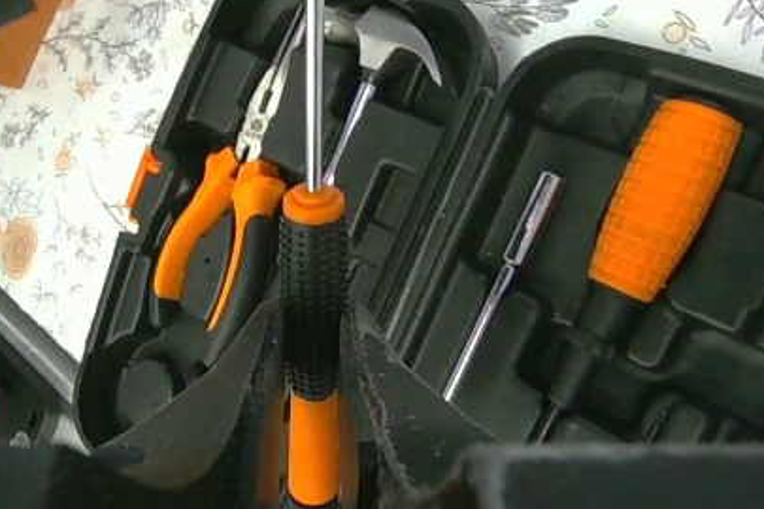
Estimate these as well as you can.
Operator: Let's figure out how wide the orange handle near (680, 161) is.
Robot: 2.6 cm
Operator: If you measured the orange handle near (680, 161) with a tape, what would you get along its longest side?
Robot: 6.1 cm
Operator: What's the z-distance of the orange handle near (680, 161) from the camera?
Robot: 22.1 cm
